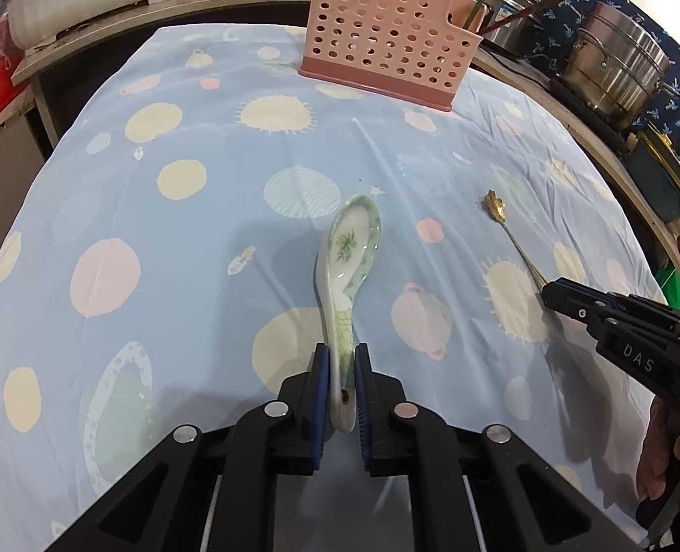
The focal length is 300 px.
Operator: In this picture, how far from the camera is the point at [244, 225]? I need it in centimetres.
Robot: Somewhere near 16.1 cm.
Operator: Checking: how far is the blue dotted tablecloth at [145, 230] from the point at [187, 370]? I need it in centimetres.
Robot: Approximately 8.6 cm.
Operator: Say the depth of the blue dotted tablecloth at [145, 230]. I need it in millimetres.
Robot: The camera is 144 mm from the blue dotted tablecloth at [145, 230].
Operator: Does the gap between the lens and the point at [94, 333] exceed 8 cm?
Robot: yes
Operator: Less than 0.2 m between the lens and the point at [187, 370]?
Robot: yes
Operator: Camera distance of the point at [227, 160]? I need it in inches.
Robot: Roughly 7.2 in.
